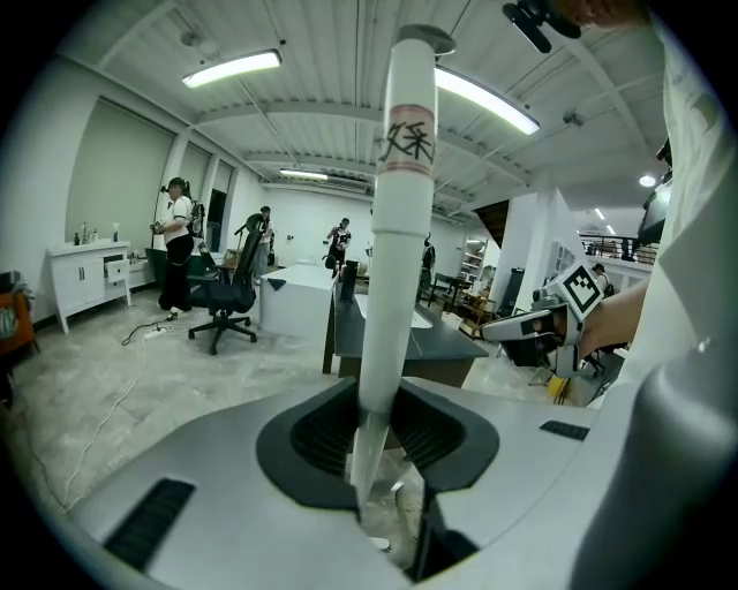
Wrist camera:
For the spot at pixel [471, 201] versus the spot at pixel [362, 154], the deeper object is the spot at pixel [471, 201].
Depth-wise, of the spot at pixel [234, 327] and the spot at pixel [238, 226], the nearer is the spot at pixel [234, 327].
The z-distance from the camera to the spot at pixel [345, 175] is 13 ft.
